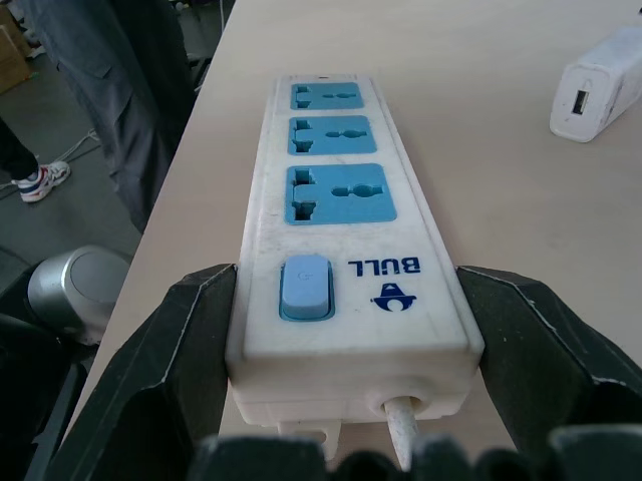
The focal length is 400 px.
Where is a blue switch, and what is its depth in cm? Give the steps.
Position in the image: (306, 289)
Endpoints: (280, 287), (332, 287)
Span in the image = 332 - 280 = 52 px
Actual span ≈ 1.2 cm
Distance from the camera = focal length × actual span / span in the image = 400 × 1.2 / 52 = 9.2 cm
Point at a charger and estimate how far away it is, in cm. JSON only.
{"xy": [603, 80], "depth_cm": 17.6}
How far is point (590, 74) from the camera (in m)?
0.178
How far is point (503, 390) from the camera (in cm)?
7.8
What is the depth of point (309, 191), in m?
0.125
